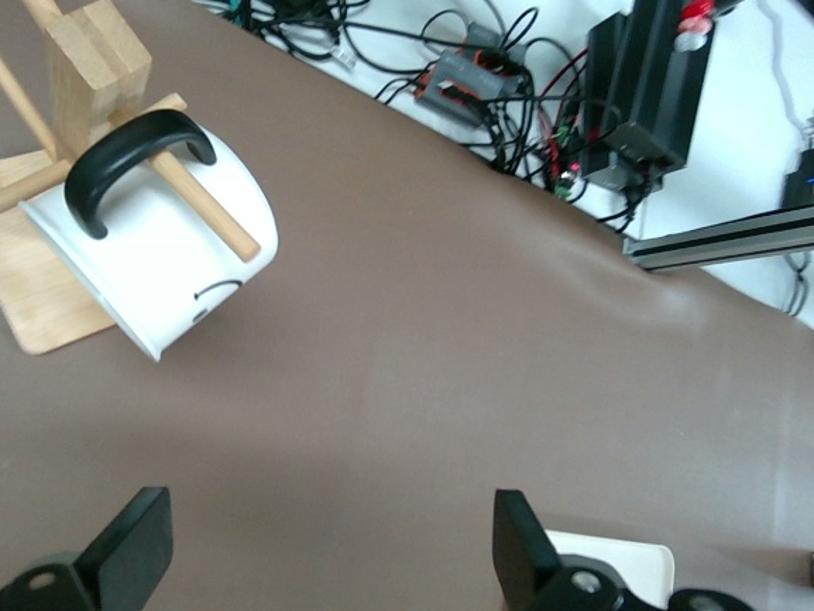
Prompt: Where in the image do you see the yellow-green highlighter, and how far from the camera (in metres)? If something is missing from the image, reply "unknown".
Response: unknown

Prompt: Check whether the camera can see a white smiley mug.
Response: Yes.

